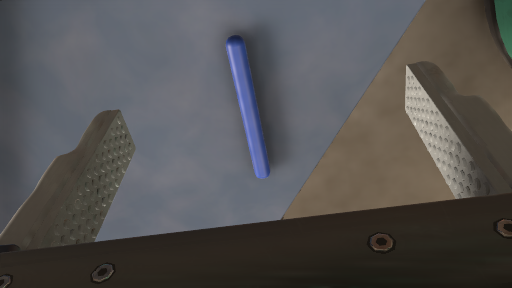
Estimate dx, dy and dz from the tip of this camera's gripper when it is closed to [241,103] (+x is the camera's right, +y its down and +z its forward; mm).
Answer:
(-13, -17, 155)

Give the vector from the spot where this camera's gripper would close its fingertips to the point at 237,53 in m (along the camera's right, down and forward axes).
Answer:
(-0.015, -0.051, 0.131)

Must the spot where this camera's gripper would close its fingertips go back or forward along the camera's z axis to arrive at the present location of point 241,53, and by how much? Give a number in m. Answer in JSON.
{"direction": "forward", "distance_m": 0.131}

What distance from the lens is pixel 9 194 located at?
393mm

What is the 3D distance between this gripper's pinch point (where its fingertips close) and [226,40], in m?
0.148

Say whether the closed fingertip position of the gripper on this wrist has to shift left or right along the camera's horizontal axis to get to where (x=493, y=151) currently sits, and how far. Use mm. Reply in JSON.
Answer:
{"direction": "right", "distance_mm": 57}

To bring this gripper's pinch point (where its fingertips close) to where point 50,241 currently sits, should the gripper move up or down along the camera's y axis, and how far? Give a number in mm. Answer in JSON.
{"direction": "down", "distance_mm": 40}

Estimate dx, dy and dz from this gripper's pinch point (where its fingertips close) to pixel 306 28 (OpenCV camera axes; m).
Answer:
(0.034, -0.069, 0.134)

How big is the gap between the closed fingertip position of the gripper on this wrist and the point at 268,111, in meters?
0.174

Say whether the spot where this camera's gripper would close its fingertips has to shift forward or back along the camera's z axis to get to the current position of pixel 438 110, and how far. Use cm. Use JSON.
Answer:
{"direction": "back", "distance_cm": 4.0}

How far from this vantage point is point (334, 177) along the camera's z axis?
2.908 feet

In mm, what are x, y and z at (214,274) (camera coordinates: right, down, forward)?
(-7, 23, 71)

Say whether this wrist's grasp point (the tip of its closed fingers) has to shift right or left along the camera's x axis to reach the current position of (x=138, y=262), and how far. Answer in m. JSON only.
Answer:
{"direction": "left", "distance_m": 0.024}

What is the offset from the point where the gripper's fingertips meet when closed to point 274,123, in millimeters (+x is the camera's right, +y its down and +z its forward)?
(13, -3, 180)

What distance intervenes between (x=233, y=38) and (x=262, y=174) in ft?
0.399

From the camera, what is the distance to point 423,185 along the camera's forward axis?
2.936 ft

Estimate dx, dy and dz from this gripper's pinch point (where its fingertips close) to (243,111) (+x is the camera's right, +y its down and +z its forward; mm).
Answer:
(-12, -11, 158)

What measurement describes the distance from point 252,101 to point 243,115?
0.015 meters

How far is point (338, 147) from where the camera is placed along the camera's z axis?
842mm
